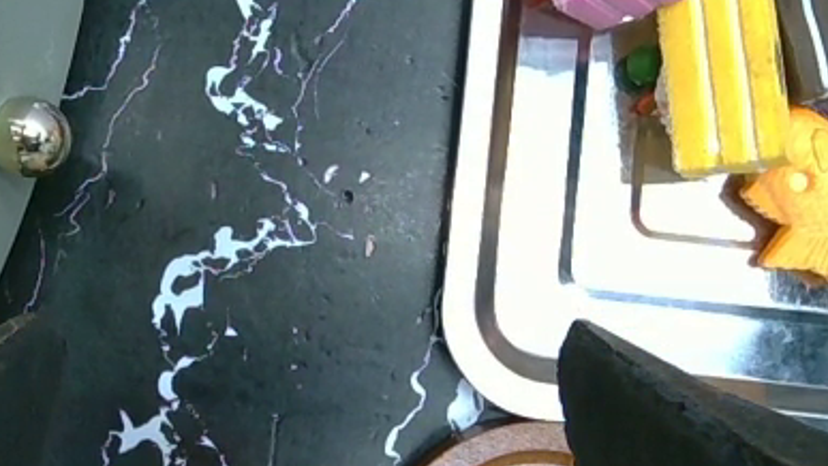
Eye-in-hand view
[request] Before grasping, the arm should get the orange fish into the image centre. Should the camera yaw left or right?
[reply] right
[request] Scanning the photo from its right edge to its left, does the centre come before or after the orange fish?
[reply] after
